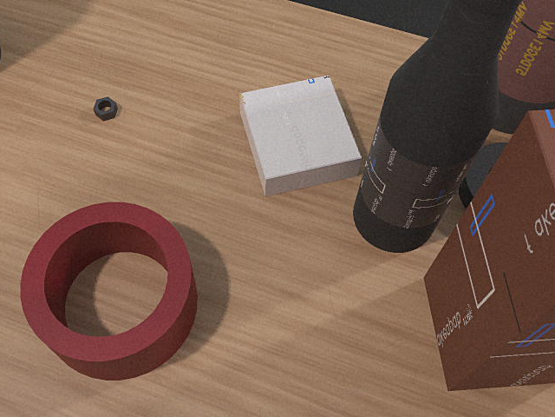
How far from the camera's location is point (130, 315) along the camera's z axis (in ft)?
1.391

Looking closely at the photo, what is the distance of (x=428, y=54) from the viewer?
0.311 m

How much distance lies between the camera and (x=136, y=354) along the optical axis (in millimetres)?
368

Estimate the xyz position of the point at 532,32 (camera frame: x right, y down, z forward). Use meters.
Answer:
(0.166, -0.115, 0.419)

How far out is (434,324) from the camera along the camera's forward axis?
1.399 ft

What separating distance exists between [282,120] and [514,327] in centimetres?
23.5

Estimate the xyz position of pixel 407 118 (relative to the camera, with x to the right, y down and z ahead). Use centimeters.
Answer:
(6.7, -4.7, 33.2)

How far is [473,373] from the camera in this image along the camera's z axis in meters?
0.368

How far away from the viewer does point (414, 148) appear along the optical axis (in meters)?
0.342

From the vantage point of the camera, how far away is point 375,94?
0.519 metres

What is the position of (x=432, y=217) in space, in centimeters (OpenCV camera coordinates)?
(9.9, 0.6, 41.0)

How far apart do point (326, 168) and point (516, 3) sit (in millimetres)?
207

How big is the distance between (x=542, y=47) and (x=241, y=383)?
0.295 m

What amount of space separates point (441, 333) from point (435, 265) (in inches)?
1.71

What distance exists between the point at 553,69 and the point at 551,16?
0.046m

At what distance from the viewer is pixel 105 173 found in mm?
476

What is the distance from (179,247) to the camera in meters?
0.397
